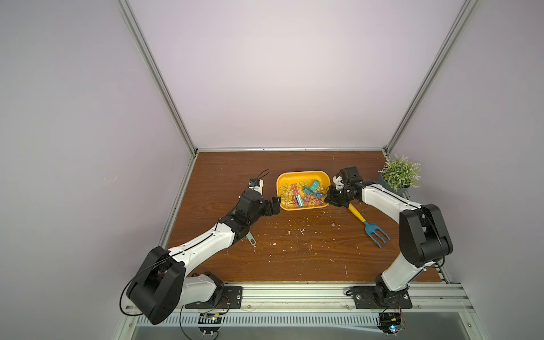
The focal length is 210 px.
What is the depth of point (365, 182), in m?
0.696
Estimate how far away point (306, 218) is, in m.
0.950
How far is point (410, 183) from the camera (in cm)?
89.7
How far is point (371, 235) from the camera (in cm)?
88.5
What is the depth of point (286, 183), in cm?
95.2
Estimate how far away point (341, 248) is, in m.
0.863
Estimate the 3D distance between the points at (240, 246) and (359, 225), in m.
0.535
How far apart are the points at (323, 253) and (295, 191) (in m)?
0.284
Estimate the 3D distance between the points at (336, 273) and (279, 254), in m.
0.234
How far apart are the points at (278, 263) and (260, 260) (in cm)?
7.5
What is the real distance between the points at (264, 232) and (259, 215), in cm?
21.0
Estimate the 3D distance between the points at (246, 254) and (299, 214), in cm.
29.8
